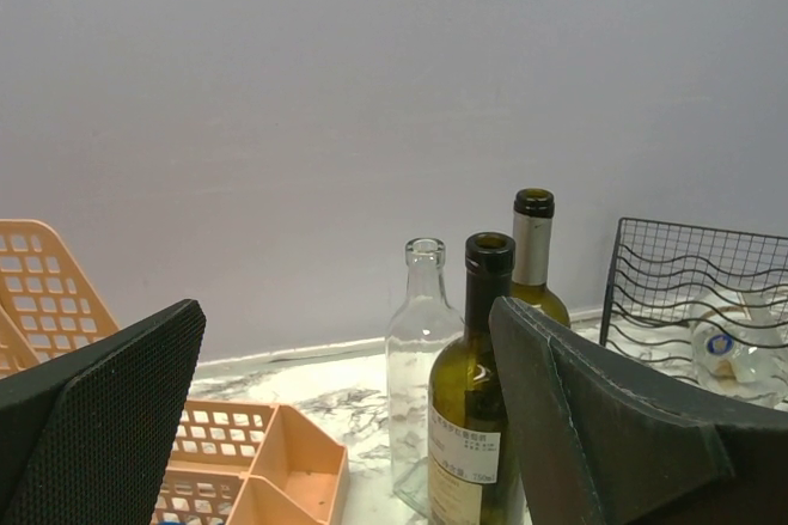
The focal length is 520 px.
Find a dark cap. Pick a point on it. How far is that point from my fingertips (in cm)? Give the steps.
Where the fingertips would meet: at (345, 309), depth ≈ 14.9 cm
Dark cap: at (532, 201), depth ≈ 36.8 cm
Forward = object depth - fingertip depth = 36.8 - 14.9 = 21.9 cm
Right of the fingertips ≈ 12.2 cm
Down from the fingertips ≈ -4.9 cm
Straight-line distance = sqrt(forward^2 + right^2 + down^2) = sqrt(21.9^2 + 12.2^2 + (-4.9)^2) = 25.5 cm
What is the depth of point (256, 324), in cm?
68.7
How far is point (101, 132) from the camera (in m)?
0.550
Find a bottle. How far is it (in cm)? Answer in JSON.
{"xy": [476, 498], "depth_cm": 34.7}
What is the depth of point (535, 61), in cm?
59.0
